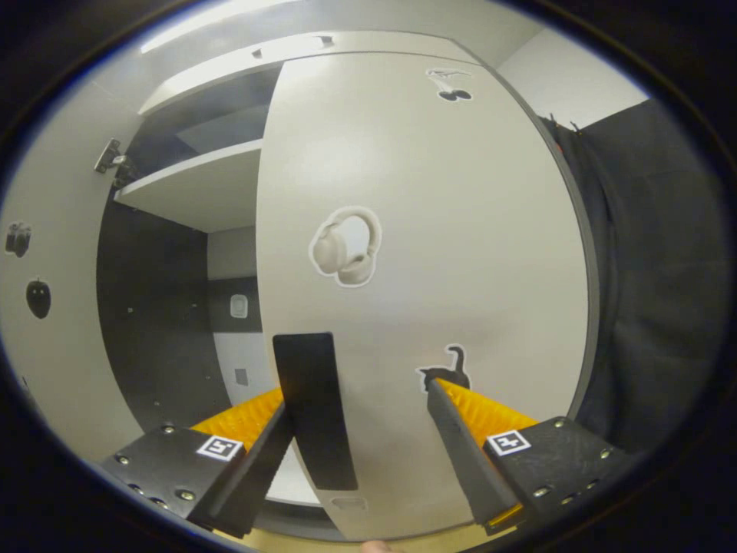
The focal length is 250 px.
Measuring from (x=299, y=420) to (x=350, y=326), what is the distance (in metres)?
0.070

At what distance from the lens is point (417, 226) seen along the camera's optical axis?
150 mm

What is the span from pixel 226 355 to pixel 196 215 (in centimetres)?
33.6

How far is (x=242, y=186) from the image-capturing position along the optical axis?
0.270m

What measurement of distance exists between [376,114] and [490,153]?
0.096m

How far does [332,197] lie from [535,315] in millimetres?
171

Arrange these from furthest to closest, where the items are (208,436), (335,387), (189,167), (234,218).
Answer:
(234,218), (189,167), (335,387), (208,436)

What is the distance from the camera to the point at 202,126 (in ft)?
0.888

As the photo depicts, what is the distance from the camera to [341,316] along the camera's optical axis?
0.471 ft

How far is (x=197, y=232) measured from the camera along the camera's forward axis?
1.332 feet

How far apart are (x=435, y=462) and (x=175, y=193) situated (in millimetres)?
443

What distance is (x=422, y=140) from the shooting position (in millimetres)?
154

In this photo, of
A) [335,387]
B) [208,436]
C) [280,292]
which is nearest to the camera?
[208,436]

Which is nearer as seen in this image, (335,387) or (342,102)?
(335,387)

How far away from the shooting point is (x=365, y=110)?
0.155 m

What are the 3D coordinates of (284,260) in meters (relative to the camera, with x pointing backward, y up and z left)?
(-0.142, 0.011, 0.051)

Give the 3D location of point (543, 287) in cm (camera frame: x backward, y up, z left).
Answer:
(-15.1, -0.9, -13.2)

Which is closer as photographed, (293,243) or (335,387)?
(335,387)

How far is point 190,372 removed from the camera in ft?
1.056

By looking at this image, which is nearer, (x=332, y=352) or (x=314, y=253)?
(x=332, y=352)

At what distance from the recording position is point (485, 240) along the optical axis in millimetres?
151

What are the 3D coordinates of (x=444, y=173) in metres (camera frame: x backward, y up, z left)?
(-0.153, 0.082, -0.053)

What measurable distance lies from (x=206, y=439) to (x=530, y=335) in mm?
204
